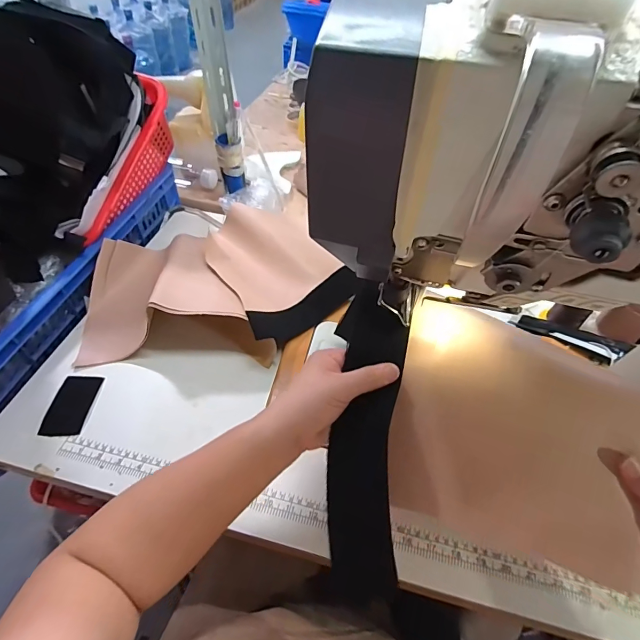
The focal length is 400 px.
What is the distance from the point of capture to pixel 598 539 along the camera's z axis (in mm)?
304

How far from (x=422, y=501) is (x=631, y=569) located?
0.154m

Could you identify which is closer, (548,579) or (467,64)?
(467,64)

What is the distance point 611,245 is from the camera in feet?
0.559

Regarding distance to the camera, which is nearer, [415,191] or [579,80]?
[579,80]

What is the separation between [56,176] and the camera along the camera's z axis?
648 mm

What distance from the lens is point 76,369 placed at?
0.527m

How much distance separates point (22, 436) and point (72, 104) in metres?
0.489

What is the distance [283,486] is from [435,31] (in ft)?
1.410

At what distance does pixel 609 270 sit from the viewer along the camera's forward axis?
21.8cm

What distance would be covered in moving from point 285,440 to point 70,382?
35.6cm

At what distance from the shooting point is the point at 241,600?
1.629ft

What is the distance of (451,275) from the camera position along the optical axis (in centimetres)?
28.1

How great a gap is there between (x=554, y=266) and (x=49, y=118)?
2.371 ft

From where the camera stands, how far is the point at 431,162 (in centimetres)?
19.5

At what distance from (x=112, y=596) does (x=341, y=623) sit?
272 millimetres

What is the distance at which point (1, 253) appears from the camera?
0.526 meters

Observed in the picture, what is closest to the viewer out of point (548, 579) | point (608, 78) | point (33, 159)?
point (608, 78)

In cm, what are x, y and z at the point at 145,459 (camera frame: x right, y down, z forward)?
(-20.4, 16.4, 46.1)

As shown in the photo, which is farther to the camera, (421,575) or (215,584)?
(215,584)

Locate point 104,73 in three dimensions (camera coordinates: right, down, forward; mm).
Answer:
(-314, -358, 573)

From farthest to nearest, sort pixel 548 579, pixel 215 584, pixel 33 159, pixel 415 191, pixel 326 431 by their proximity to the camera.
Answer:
pixel 33 159 → pixel 215 584 → pixel 548 579 → pixel 326 431 → pixel 415 191

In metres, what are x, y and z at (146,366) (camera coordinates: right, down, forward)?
(-0.235, 0.063, 0.533)
